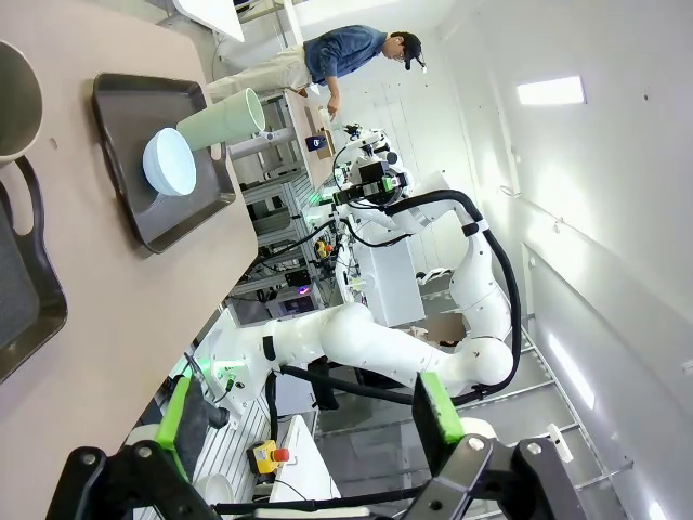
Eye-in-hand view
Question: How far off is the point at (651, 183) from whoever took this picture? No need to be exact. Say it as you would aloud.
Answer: one hundred sixty-one centimetres

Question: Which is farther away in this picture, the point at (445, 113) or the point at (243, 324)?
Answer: the point at (445, 113)

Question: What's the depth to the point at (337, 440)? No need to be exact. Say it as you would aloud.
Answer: three hundred fifty-seven centimetres

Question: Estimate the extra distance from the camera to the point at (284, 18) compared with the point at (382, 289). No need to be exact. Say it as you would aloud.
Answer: eighty-seven centimetres

